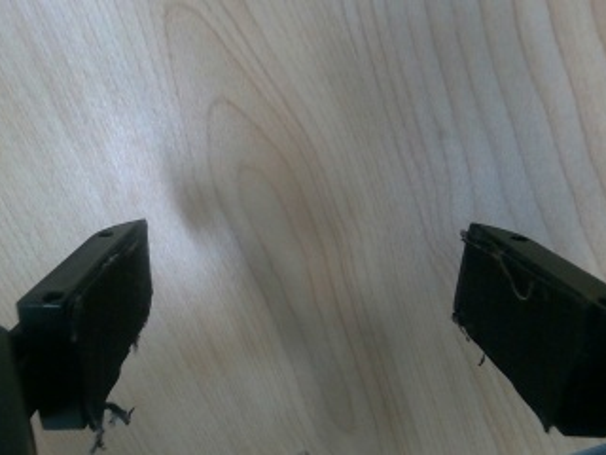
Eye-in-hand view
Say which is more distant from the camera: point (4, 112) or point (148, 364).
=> point (148, 364)
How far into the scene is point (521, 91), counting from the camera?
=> 5.2 inches
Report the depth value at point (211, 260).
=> 5.2 inches
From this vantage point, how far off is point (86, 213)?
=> 4.9 inches
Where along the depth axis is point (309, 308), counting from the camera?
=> 5.5 inches
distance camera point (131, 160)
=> 4.8 inches
